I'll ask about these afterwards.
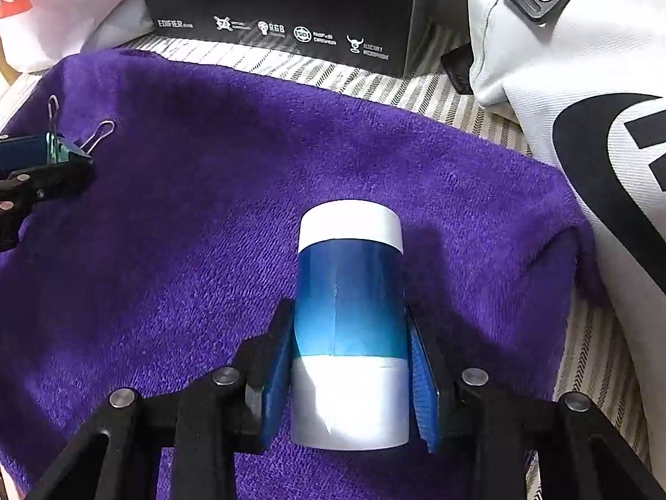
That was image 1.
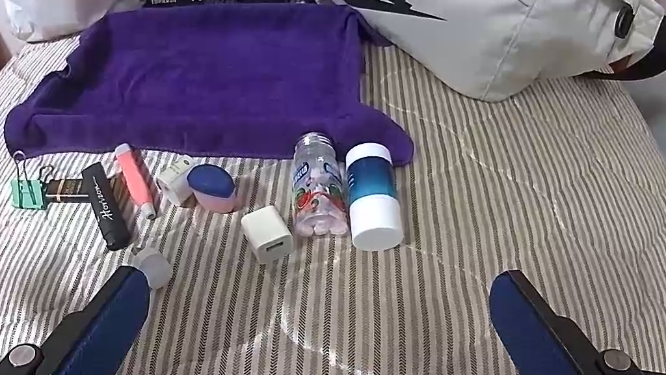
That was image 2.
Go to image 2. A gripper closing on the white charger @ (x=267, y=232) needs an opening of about 2.9cm.
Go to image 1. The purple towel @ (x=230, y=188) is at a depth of 15.2cm.
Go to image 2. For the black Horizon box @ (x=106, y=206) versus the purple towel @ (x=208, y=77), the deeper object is the purple towel.
